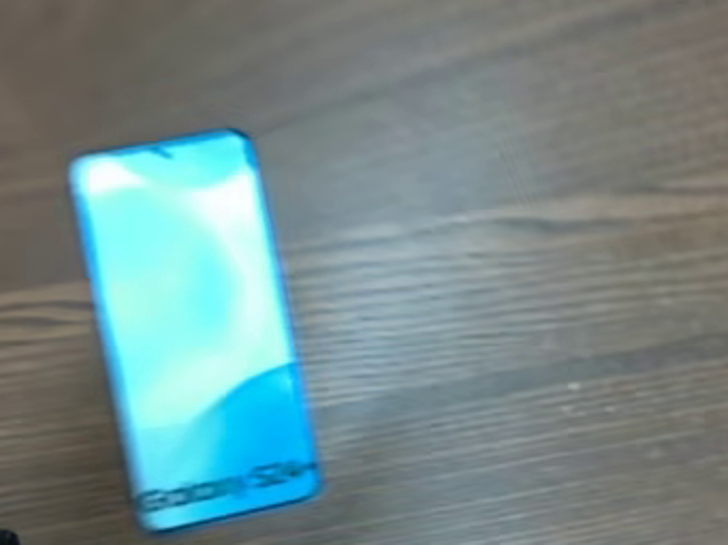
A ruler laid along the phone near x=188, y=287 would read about 155 mm.
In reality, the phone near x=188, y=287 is 76 mm wide.
